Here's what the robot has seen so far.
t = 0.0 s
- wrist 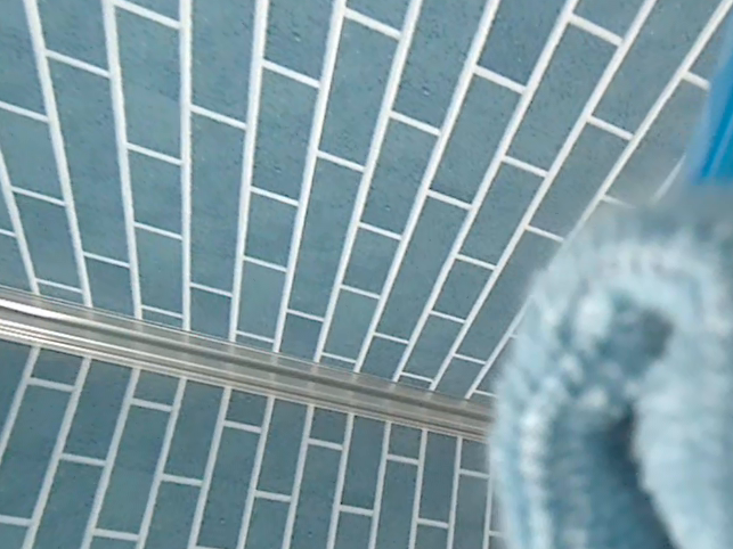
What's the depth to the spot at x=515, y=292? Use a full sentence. Along the camera's viewing axis, the spot at x=515, y=292 is 72.7 cm out.
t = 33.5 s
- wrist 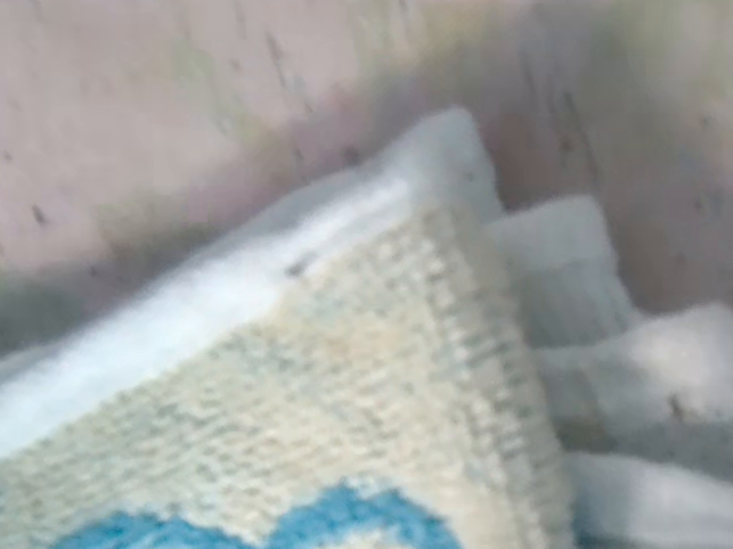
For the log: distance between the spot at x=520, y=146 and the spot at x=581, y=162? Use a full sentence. Measured point to point, the spot at x=520, y=146 and the spot at x=581, y=162 are 0.7 cm apart.
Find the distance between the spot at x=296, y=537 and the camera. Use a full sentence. The range from the camera to the spot at x=296, y=537 is 8.5 cm.
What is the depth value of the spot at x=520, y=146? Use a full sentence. Seen from the camera, the spot at x=520, y=146 lies at a depth of 8.6 cm.
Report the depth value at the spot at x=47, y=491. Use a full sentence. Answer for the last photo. In camera coordinates, the spot at x=47, y=491 has a depth of 10.4 cm.
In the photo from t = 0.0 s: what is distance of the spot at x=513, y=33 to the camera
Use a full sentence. The spot at x=513, y=33 appears at a camera distance of 51.9 cm.
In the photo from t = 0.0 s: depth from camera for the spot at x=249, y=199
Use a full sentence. The distance from the camera to the spot at x=249, y=199 is 69.9 cm.
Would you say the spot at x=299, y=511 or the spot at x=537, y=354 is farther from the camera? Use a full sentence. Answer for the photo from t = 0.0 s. Looking at the spot at x=299, y=511 and the spot at x=537, y=354, the one further back is the spot at x=299, y=511.
